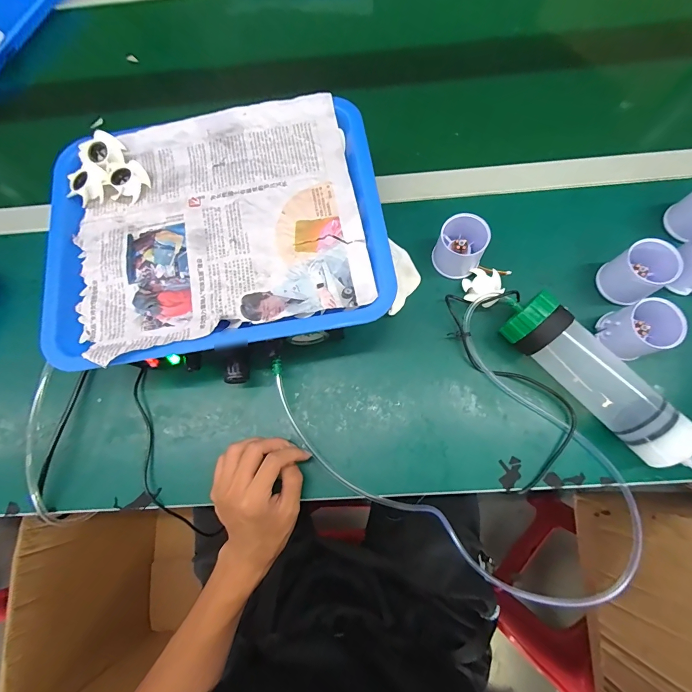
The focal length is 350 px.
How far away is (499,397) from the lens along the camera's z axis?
0.382 metres

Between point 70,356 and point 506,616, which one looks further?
point 506,616

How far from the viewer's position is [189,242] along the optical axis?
1.165ft

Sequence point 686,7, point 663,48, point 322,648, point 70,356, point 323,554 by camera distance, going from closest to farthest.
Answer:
point 70,356 < point 322,648 < point 323,554 < point 686,7 < point 663,48

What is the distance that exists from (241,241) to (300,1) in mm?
594

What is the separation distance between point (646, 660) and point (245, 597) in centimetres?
44.0

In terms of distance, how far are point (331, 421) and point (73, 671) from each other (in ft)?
2.832

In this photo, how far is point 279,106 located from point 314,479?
1.326 feet

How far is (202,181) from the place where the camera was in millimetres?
372

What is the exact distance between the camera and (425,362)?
1.293 feet

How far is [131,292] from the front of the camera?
34.4 centimetres

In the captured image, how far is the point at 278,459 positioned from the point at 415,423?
0.497ft

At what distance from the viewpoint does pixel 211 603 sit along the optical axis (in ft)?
1.087

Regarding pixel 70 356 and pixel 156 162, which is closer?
pixel 70 356

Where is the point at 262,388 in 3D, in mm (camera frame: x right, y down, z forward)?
(-96, 48, 403)

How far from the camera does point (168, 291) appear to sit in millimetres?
344

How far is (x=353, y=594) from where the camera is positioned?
1.503 ft

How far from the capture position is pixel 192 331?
1.071 ft

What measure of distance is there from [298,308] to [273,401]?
0.124 metres

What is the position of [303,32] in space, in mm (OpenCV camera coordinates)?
(-85, -633, 710)

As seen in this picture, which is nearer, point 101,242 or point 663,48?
point 101,242

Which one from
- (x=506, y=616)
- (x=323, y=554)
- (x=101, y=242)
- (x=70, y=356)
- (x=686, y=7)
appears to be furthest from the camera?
(x=506, y=616)

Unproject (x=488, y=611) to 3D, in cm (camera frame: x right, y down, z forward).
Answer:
(17.0, 31.5, 41.8)
